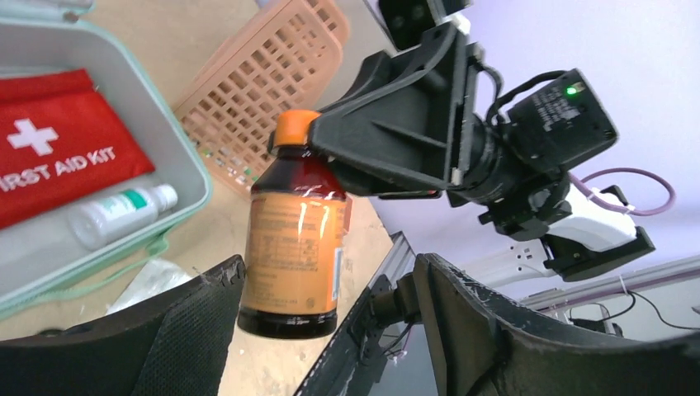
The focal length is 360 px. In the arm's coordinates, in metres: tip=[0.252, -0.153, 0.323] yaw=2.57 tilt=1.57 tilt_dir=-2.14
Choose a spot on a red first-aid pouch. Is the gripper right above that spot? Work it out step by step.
Red first-aid pouch: at (71, 153)
Where the gripper would land: (330, 264)
Error right in the picture ≈ -0.099 m
Error up in the picture ≈ 0.193 m
Picture right, in the arm's axes = (cos(yaw), sin(yaw)) = (cos(2.57), sin(2.57)) = (-0.841, 0.541)
Picture up, in the arm's axes = (-sin(yaw), cos(yaw)) = (-0.541, -0.841)
Move = error right × picture right + error up × picture up = -0.099 × (-0.841, 0.541) + 0.193 × (-0.541, -0.841) = (-0.021, -0.216) m
Goal = tip + move = (0.252, -0.153) + (-0.021, -0.216) = (0.231, -0.369) m
Distance to move = √((-0.021)² + (-0.216)²) = 0.217 m
Lined up (within 0.02 m)? 0.217 ≥ 0.02, so no
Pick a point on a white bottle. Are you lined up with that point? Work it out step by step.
White bottle: at (106, 219)
Where the gripper would land: (330, 264)
Error right in the picture ≈ -0.045 m
Error up in the picture ≈ 0.129 m
Picture right, in the arm's axes = (cos(yaw), sin(yaw)) = (cos(2.57), sin(2.57)) = (-0.841, 0.541)
Picture up, in the arm's axes = (-sin(yaw), cos(yaw)) = (-0.541, -0.841)
Move = error right × picture right + error up × picture up = -0.045 × (-0.841, 0.541) + 0.129 × (-0.541, -0.841) = (-0.032, -0.133) m
Goal = tip + move = (0.252, -0.153) + (-0.032, -0.133) = (0.220, -0.286) m
Distance to move = √((-0.032)² + (-0.133)²) = 0.137 m
Lined up (within 0.02 m)? 0.137 ≥ 0.02, so no
